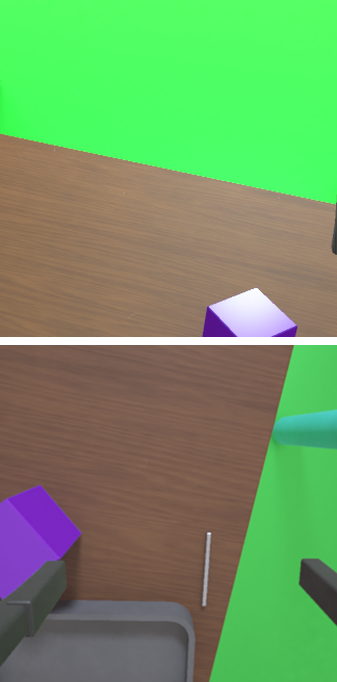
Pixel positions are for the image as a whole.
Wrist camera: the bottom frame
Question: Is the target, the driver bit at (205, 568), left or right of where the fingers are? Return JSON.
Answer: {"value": "right"}

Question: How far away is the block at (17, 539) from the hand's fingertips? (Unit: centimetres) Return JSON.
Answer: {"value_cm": 13}

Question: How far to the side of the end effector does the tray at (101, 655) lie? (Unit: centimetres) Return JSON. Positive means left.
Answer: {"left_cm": 7}

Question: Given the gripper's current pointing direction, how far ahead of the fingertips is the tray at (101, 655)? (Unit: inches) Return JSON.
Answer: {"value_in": 5}

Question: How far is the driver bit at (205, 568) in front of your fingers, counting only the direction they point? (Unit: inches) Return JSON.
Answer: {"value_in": 5}

